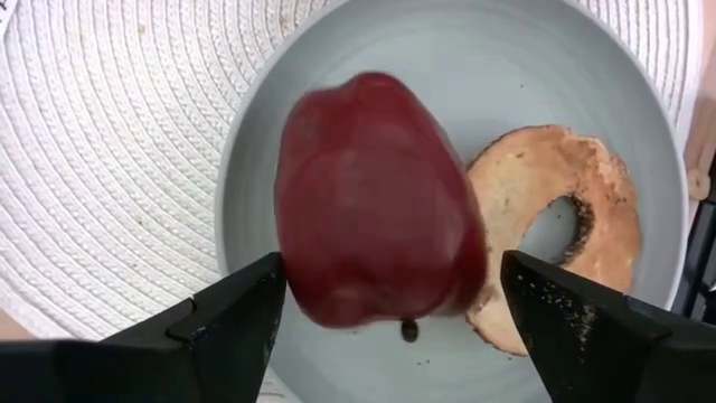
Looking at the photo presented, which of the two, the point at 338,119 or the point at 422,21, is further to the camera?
the point at 422,21

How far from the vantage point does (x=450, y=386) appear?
0.159 m

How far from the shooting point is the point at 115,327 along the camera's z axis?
0.149 m

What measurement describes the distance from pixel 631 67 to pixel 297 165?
6.16 inches

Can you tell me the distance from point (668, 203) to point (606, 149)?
3.7cm

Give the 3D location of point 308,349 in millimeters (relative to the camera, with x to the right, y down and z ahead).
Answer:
(-22, 61, 152)

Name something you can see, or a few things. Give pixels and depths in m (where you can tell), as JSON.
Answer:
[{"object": "small pale-blue plate", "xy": [369, 56], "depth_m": 0.155}, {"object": "browned bagel ring", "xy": [561, 213]}, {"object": "red apple", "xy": [375, 202], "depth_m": 0.100}]

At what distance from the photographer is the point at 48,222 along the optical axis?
0.477ft

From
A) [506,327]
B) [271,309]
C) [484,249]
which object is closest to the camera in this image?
[271,309]

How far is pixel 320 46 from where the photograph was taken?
0.472ft

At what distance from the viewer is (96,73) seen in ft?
0.487

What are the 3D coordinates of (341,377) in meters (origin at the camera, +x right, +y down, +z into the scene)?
(-0.008, 0.073, 0.153)

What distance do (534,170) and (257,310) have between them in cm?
12.4

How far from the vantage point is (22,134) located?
0.472 feet

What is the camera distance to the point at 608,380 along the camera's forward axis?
2.62 inches

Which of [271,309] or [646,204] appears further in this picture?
[646,204]

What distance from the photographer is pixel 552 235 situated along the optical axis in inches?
6.58
